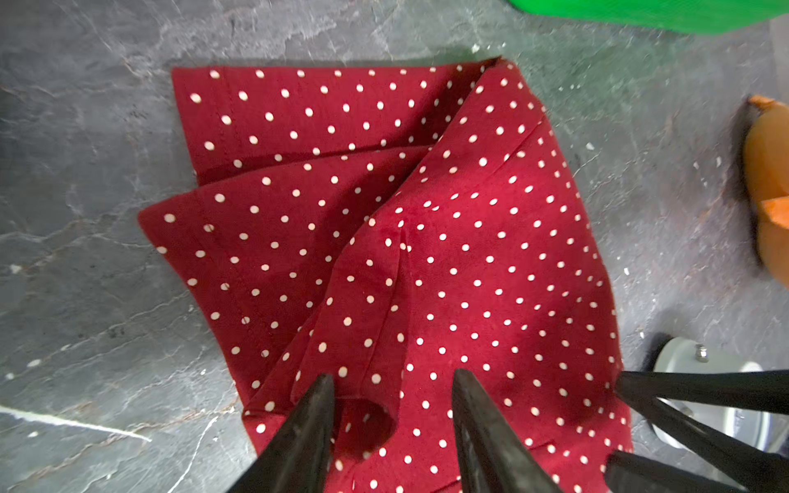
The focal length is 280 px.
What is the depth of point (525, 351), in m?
0.148
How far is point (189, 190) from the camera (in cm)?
12.3
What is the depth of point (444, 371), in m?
0.135
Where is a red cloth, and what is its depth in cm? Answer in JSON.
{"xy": [379, 247], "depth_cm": 11.7}
